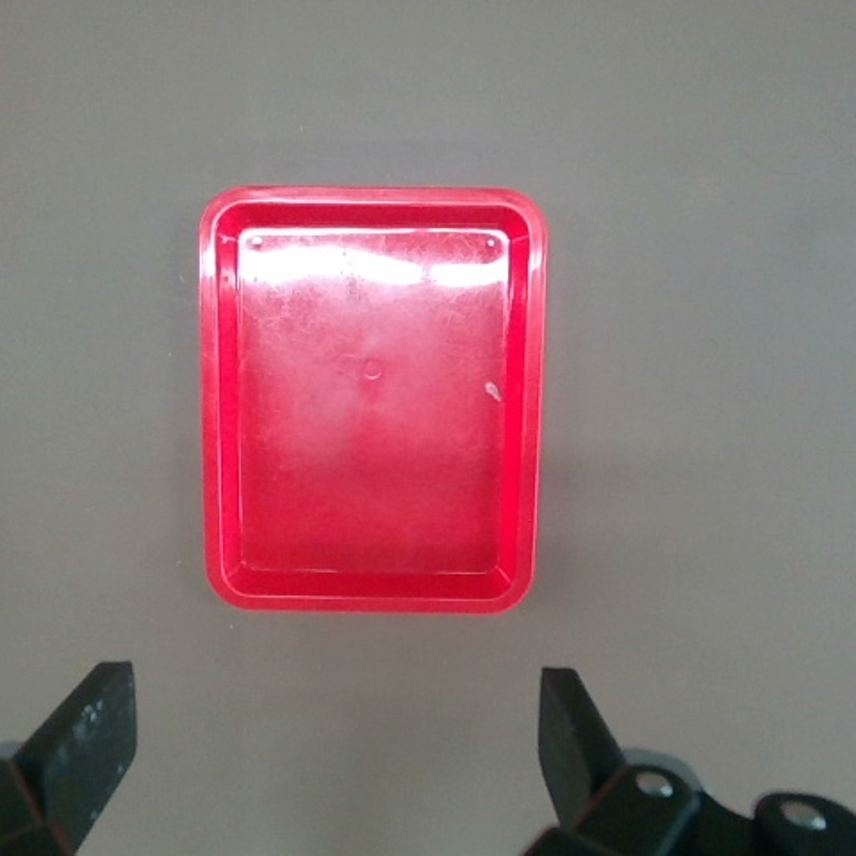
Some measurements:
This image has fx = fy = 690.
In the wrist camera image, pointing straight at the tray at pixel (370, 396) requires the gripper to move up.
Projected onto the approach axis, the distance from the fingertips to the tray comes to 16.2 in.
